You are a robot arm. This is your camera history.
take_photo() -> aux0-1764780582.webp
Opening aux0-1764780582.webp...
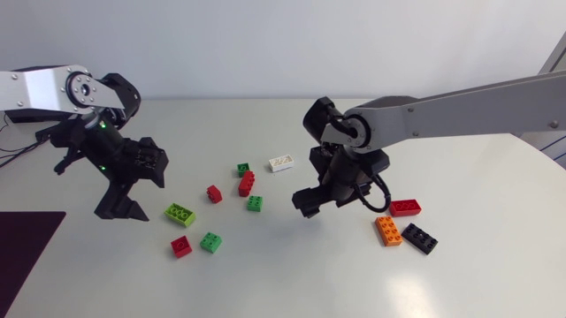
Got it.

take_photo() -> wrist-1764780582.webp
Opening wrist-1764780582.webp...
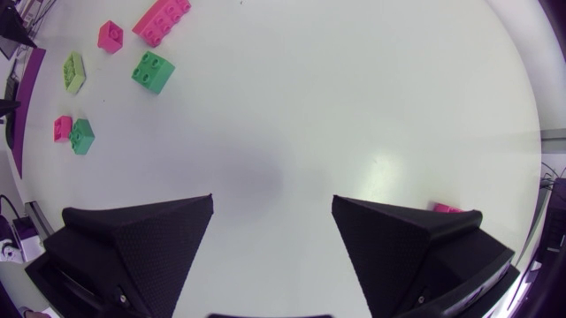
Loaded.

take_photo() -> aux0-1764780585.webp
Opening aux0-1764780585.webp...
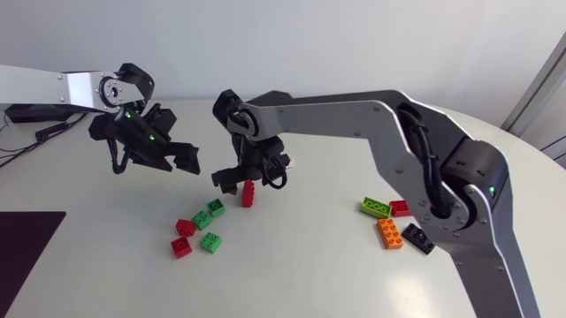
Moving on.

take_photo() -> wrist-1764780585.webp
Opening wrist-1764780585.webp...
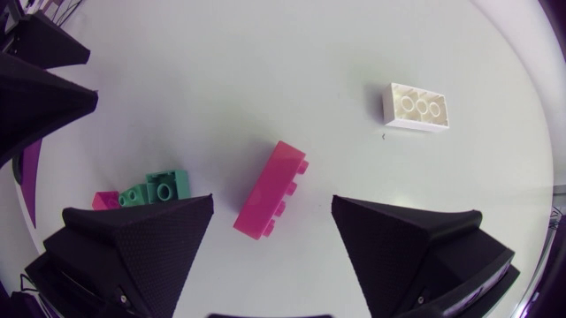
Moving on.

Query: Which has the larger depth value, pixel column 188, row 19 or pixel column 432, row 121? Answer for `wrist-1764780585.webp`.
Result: Pixel column 188, row 19.
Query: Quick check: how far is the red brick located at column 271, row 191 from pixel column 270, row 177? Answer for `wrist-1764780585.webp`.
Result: 8 mm.
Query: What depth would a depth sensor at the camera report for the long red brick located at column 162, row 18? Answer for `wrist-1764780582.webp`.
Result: 144 mm.
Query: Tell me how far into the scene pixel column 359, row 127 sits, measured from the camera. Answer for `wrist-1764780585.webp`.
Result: 154 mm.
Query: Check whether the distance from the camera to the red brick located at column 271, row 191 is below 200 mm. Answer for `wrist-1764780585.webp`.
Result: Yep.
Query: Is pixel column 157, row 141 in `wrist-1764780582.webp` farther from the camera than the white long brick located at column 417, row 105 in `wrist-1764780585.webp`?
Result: Yep.
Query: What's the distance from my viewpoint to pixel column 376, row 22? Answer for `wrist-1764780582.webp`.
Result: 165 mm.
